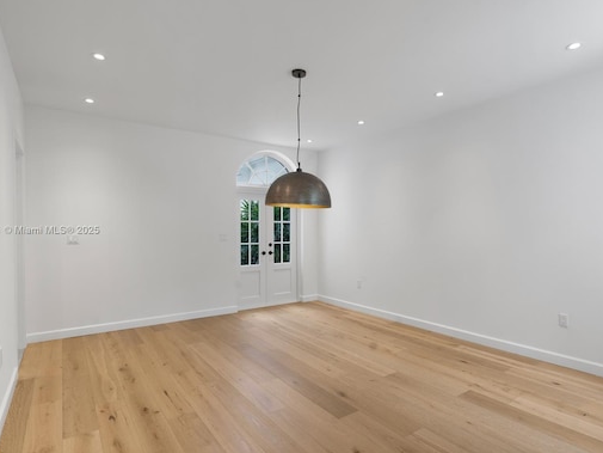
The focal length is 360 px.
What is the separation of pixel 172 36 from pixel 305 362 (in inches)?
122

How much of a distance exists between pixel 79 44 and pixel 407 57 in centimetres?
266

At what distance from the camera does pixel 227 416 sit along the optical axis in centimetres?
259

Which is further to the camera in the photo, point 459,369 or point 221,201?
point 221,201

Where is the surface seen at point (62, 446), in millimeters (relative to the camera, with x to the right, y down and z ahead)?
(-1477, 1369, 2317)

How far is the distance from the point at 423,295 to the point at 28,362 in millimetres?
4506

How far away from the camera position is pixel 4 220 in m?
2.82

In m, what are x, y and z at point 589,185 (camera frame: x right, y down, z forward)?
(2.67, -0.38, 3.10)

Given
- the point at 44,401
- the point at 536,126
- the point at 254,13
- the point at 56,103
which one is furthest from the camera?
the point at 56,103

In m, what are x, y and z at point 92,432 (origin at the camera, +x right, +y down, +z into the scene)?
(-1.38, 1.36, 2.46)

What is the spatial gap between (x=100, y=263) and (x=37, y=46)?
269 cm

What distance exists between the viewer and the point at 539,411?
2.48 m

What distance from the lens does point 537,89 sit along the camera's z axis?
3.47 meters

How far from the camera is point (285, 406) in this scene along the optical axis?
2708 mm

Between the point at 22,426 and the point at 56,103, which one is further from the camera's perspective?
the point at 56,103

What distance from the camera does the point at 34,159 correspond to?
4.50 meters

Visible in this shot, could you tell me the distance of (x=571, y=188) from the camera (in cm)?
322

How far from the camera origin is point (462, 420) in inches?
95.0

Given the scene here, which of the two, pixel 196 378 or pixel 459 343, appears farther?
pixel 459 343

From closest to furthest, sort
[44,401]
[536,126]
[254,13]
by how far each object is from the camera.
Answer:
[254,13] < [44,401] < [536,126]

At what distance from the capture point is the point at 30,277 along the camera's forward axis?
445 cm

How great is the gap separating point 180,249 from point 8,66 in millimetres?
2831

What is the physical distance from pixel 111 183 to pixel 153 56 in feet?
7.77
